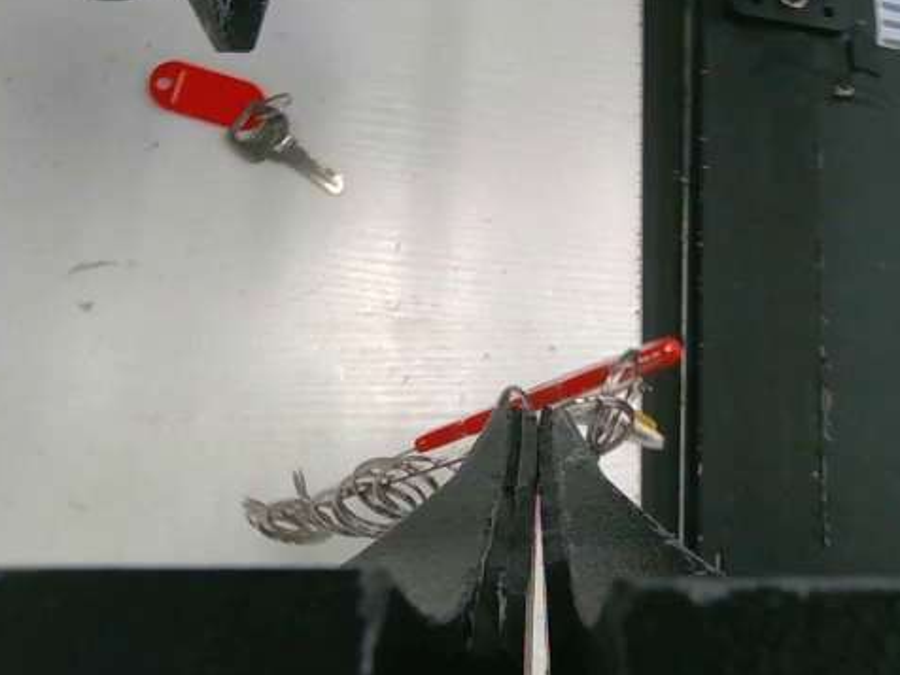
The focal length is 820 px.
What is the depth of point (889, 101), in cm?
42.6
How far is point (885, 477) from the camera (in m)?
0.39
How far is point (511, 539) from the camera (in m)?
0.09
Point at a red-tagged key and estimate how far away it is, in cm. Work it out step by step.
Position in the image: (193, 91)
Edge pixels: (149, 77), (245, 107)
Span in pixels = √((245 − 149)² + (107 − 77)²) = 101 px
Real span ≈ 4.1 cm
Depth = focal length × real span ÷ span in pixels = 820 × 4.1 ÷ 101 = 33.3 cm
